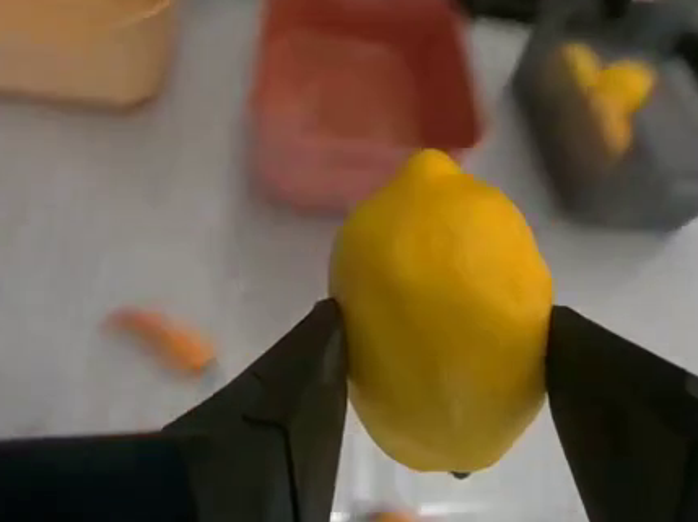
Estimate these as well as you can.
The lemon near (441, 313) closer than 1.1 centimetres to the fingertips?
Nope.
